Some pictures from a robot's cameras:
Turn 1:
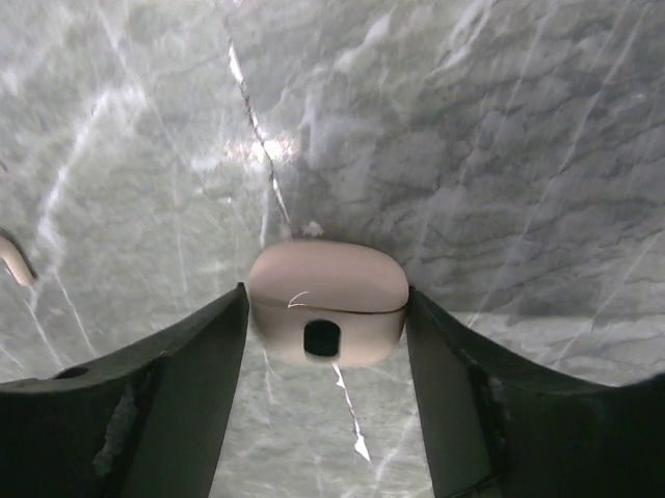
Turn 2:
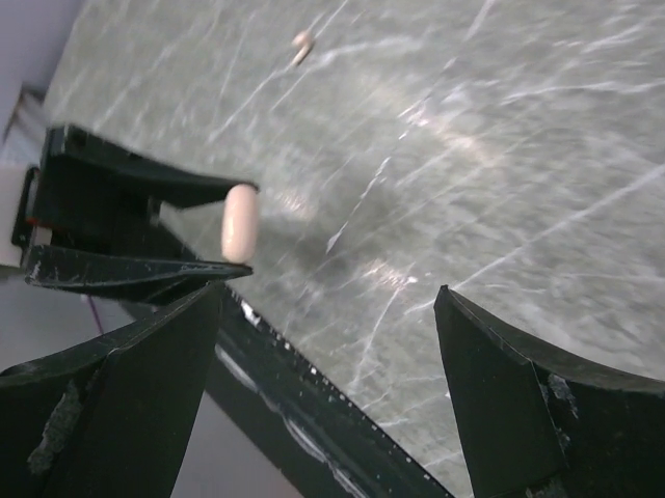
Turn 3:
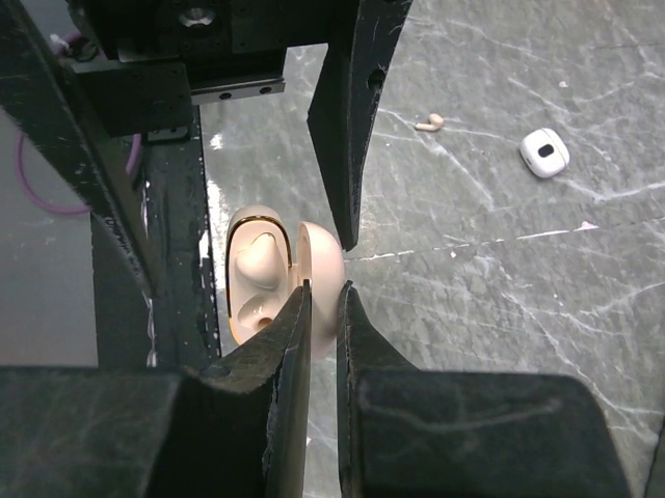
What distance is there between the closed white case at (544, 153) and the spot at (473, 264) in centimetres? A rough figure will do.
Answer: roughly 15 centimetres
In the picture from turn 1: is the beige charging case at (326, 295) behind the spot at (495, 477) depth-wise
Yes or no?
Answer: yes
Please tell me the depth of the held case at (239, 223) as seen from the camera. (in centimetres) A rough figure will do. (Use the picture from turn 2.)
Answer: roughly 26 centimetres
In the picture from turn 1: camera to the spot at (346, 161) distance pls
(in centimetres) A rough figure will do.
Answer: roughly 12 centimetres
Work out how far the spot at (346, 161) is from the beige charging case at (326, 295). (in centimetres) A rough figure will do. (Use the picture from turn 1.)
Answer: roughly 4 centimetres
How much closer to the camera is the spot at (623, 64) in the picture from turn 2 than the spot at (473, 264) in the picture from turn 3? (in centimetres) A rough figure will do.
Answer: 14 centimetres
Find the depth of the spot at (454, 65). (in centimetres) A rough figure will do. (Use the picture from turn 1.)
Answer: roughly 10 centimetres
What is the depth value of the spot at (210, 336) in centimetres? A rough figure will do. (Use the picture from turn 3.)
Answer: roughly 41 centimetres
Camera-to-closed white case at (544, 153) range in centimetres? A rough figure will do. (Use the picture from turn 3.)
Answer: roughly 45 centimetres
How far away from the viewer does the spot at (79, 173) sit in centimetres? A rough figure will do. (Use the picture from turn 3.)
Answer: roughly 14 centimetres
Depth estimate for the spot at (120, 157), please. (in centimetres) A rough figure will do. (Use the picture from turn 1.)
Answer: roughly 14 centimetres
